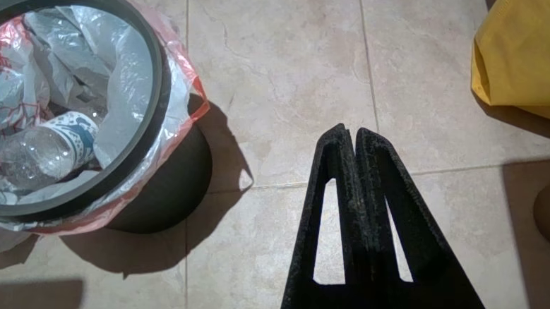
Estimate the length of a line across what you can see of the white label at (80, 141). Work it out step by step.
True size ≈ 6.2 cm
Edges: (61, 115), (92, 158)
Size in pixels = √((92 - 61)² + (158 - 115)²) = 53 px
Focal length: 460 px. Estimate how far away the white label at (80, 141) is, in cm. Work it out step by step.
Depth = focal length · true size / size in pixels = 460 · 6.2 / 53 = 53.8 cm
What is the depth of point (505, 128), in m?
0.712
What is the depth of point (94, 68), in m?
0.534
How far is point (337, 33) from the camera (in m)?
0.771
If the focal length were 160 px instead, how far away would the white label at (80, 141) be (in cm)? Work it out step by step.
Depth = focal length · true size / size in pixels = 160 · 6.2 / 53 = 18.7 cm
